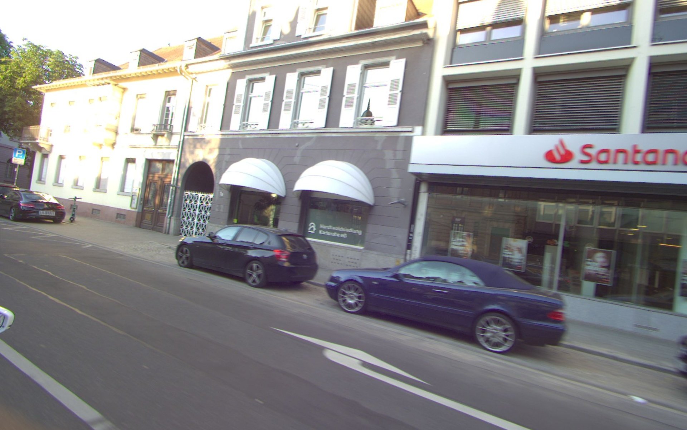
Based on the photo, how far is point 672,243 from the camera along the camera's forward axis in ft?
44.4

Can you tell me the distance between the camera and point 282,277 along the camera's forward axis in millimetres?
8007

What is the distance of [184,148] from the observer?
17.7 m

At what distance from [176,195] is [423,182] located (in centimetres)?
1255

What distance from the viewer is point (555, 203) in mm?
9668

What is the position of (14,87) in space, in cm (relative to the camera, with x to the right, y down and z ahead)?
(-2620, -1040, 2798)

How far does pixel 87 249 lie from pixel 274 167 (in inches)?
270

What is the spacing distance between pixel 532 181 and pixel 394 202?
419 centimetres

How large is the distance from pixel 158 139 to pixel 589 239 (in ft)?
67.3

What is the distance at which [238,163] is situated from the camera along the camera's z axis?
51.6 ft

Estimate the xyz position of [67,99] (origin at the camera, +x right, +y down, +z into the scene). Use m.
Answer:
(-19.11, -8.28, 24.34)

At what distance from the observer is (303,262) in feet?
28.0

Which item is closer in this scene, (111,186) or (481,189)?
(481,189)

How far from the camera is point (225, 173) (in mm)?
16057

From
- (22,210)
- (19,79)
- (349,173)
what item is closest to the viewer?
(349,173)

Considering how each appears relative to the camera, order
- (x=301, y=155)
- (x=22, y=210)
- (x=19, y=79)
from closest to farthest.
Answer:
(x=301, y=155), (x=22, y=210), (x=19, y=79)

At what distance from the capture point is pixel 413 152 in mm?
10620

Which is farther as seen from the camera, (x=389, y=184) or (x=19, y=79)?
(x=19, y=79)

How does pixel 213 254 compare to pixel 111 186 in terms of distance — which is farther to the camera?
pixel 111 186

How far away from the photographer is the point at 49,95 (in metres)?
25.7

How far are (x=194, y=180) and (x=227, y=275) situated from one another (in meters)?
10.5

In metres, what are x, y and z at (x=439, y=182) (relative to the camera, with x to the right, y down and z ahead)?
(2.98, -1.27, 11.17)

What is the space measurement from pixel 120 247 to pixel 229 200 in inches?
194
